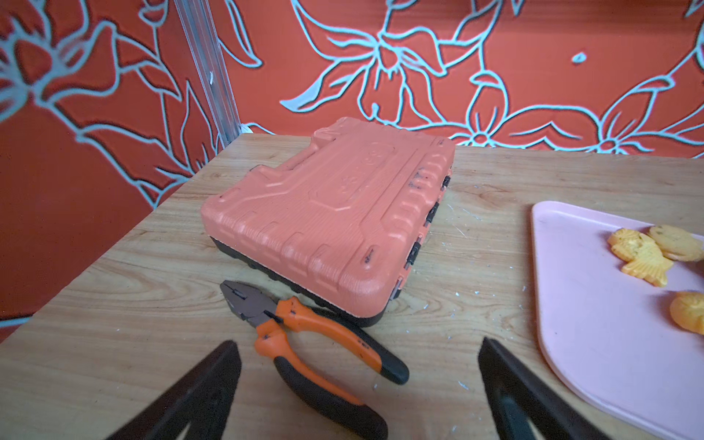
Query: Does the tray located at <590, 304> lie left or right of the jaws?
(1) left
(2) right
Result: (2) right
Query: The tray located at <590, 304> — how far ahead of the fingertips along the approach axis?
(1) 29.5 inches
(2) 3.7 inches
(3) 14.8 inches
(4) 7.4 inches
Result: (2) 3.7 inches
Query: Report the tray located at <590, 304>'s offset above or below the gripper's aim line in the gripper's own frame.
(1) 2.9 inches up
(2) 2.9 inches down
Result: (2) 2.9 inches down
